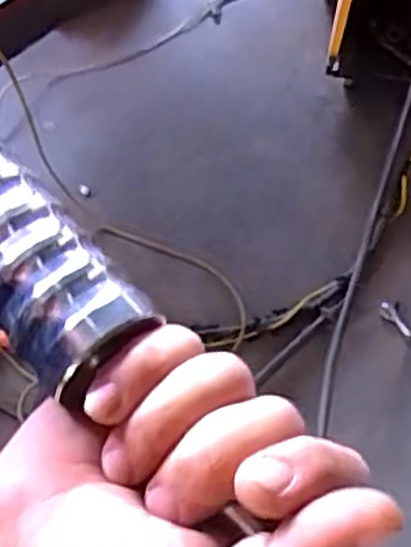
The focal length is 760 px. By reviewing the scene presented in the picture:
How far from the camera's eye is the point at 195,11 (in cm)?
209.3

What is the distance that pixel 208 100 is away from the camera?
206.6cm

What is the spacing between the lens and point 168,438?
8.97 inches

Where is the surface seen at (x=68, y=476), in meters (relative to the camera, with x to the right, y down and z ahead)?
(-0.043, 0.064, 0.238)

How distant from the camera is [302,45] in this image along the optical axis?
197.1 cm

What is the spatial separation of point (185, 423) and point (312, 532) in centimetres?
5.2

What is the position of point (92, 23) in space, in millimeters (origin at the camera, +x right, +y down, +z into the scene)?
(-275, -609, 1858)

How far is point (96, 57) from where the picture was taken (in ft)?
6.85

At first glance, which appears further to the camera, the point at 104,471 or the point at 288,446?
the point at 104,471

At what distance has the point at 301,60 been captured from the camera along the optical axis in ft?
6.45

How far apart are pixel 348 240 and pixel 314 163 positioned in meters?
0.24

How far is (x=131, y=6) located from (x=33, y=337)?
1.83 meters

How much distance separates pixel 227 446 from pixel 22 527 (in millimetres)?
68

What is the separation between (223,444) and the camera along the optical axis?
21.9 centimetres

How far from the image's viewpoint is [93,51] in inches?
80.56

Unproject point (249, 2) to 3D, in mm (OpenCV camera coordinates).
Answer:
(118, -728, 2034)

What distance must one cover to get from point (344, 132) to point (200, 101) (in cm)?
42.5

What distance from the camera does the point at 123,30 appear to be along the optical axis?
80.77 inches

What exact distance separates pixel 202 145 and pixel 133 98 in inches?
9.24
